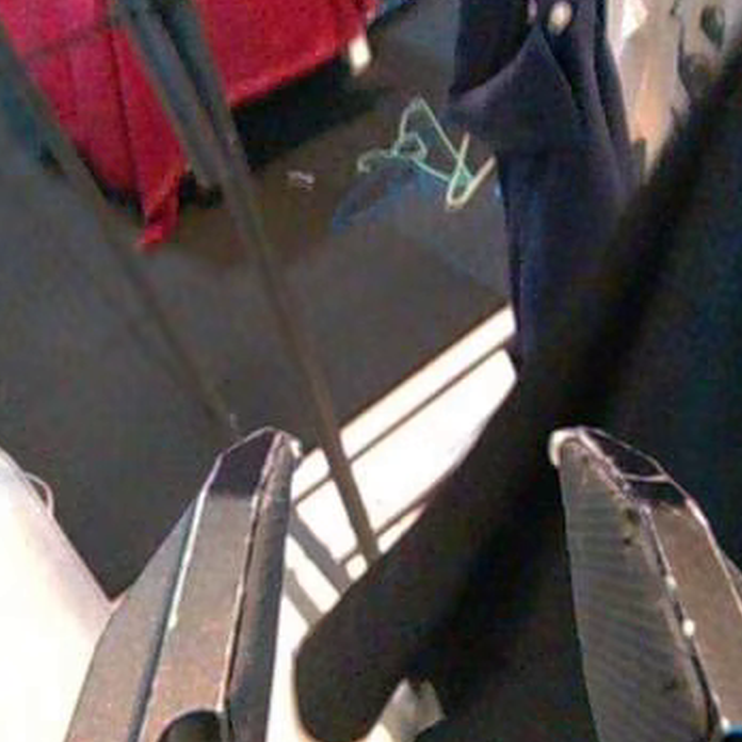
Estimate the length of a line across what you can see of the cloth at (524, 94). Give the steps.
True size ≈ 10.9 cm
Opposite edges: (450, 95), (619, 94)
Size in pixels = √((619 - 450)² + (95 - 94)²) = 169 px
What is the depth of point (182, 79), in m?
0.455
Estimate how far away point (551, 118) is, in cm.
50.4
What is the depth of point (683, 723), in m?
0.071
